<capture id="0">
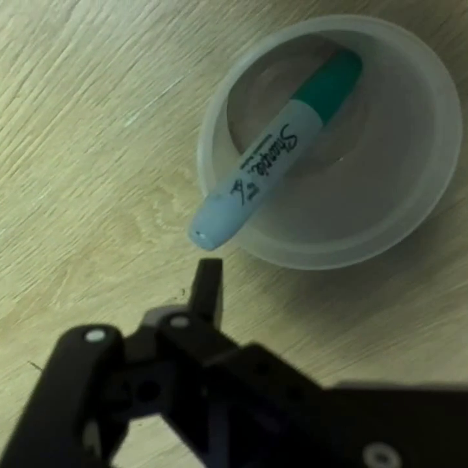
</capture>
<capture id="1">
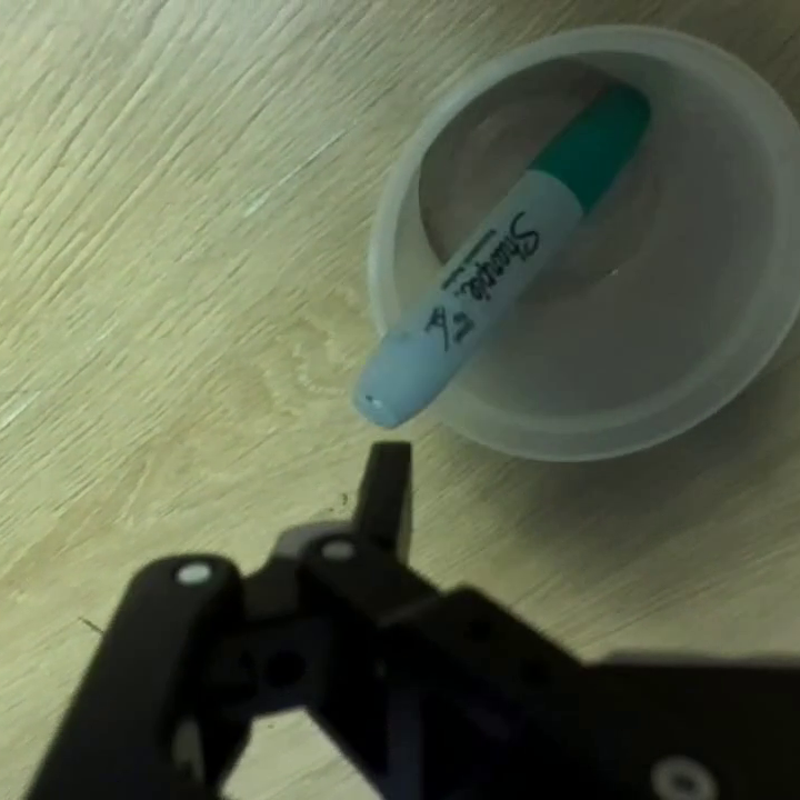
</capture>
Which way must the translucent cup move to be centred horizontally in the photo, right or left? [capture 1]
left
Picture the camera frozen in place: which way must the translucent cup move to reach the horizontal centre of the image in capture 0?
left
